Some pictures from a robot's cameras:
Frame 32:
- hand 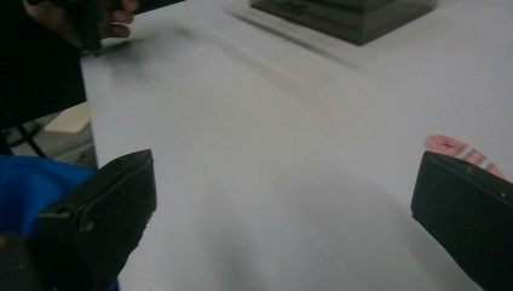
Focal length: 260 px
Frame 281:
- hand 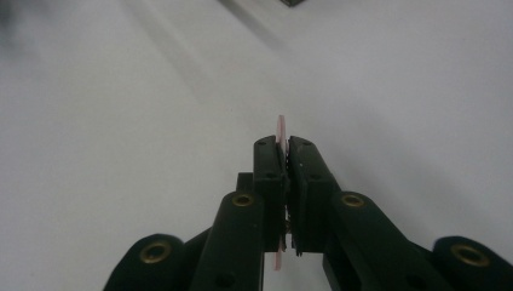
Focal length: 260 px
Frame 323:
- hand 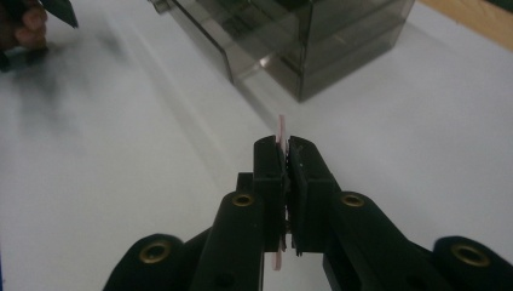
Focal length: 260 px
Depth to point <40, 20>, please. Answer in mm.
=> Roughly 275 millimetres.
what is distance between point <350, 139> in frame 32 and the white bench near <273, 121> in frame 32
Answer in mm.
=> Best guess: 63 millimetres.
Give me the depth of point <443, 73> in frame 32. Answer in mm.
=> It's about 233 millimetres away.
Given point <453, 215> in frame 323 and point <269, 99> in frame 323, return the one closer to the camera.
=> Point <453, 215> in frame 323 is the nearer one.
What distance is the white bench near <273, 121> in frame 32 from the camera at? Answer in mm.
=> I'd say 220 millimetres.
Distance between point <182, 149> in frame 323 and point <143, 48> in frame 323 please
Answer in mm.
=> Somewhere around 161 millimetres.
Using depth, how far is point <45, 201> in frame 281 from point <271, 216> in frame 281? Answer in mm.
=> About 167 millimetres, straight-line.
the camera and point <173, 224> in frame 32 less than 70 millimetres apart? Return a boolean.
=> false
